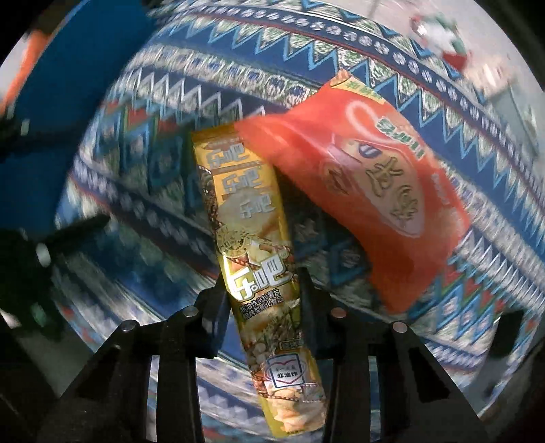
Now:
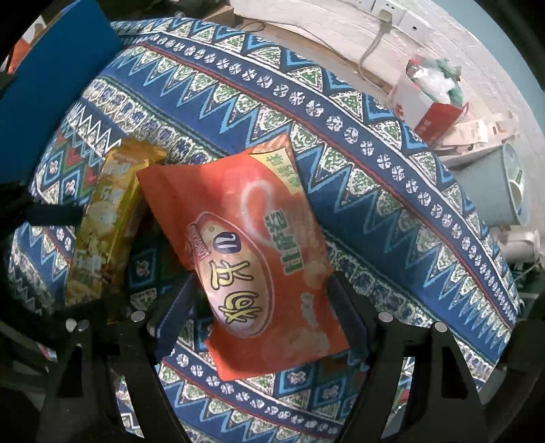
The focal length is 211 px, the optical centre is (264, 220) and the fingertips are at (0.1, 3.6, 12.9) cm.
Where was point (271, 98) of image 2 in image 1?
[344, 42]
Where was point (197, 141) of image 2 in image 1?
[290, 78]
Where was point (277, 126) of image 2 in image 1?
[357, 62]
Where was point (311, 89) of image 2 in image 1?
[366, 31]
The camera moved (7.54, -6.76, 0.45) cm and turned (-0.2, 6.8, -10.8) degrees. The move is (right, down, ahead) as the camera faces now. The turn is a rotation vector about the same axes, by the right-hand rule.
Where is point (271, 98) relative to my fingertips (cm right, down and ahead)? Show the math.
Match in image 1: (344, 42)
Lens distortion: too large to triangulate
Depth ≈ 13.6 cm
Right of the camera ≈ 0.6 cm
Down from the camera ≈ -8.9 cm
Offset = (right, down, depth) − fingertips = (0.6, -8.9, 13.6) − (0.1, 3.6, 12.9) = (0.5, -12.5, 0.7) cm
Is that point where the fingertips would close? no
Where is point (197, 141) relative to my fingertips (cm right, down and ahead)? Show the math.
Match in image 1: (290, 78)
Lens distortion: too large to triangulate
Depth ≈ 14.6 cm
Right of the camera ≈ -5.0 cm
Down from the camera ≈ -5.9 cm
Offset = (right, down, depth) − fingertips = (-5.0, -5.9, 14.6) − (0.1, 3.6, 12.9) = (-5.1, -9.5, 1.7) cm
Is that point where the fingertips would close? no
